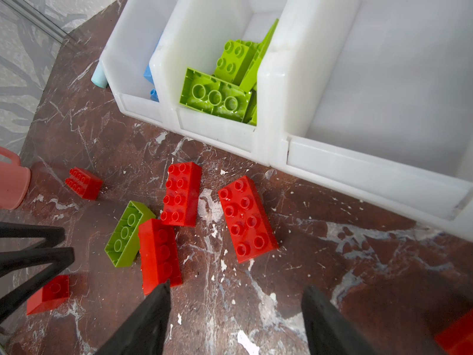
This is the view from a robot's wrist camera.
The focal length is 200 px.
Measured from the camera, the farther of the red lego @ (253, 237) and the green lego @ (123, 245) is the green lego.
The camera sees the lime green brick @ (209, 95) at a depth of 0.187 meters.
At its longest, the red lego @ (253, 237) measures roughly 0.062 meters.
The red lego @ (253, 237) is roughly 0.034 meters across.
As the crow flies, the lime green brick @ (209, 95) to the green lego @ (123, 245) is 0.183 meters.
